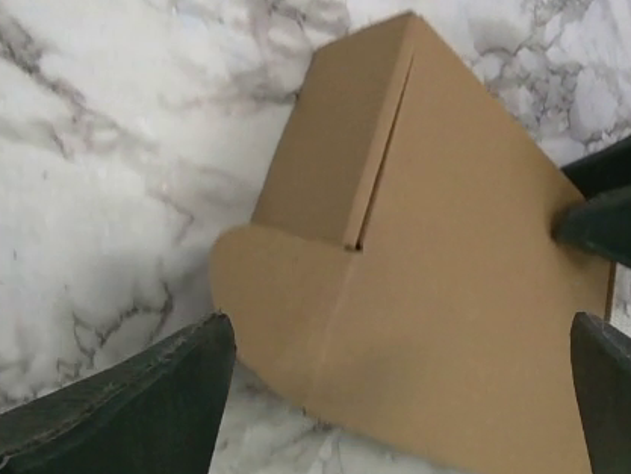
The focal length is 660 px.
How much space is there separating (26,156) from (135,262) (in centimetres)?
4.1

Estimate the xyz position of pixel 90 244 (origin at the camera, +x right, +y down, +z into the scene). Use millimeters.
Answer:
(-63, 2, 201)

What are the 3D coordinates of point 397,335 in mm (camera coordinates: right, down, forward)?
(26, 30, 202)

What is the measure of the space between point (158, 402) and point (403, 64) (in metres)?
0.15

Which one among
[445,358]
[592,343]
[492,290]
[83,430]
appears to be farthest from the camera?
[492,290]

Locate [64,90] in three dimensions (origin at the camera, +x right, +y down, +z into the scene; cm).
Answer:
(-6.9, -4.1, 20.0)

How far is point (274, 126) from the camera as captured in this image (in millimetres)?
248

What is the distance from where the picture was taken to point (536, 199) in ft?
0.89

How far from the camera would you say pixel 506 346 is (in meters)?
0.24

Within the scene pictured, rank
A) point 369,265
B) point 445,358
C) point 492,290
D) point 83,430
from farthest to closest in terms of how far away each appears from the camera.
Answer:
point 492,290 → point 445,358 → point 369,265 → point 83,430

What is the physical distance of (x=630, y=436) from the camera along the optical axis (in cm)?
9.7

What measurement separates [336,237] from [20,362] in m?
0.09

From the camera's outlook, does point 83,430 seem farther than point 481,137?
No

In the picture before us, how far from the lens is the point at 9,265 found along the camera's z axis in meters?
0.19

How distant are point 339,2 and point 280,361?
16.0 centimetres

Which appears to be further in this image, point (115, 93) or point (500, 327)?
point (500, 327)

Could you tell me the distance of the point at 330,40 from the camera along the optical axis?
0.879 ft

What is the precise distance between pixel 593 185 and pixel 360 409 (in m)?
0.19

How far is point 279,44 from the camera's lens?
9.88 inches

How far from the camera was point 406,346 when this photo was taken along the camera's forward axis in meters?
0.20

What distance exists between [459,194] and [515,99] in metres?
0.16

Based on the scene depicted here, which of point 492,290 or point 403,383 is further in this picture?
point 492,290

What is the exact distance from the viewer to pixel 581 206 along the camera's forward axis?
274 millimetres
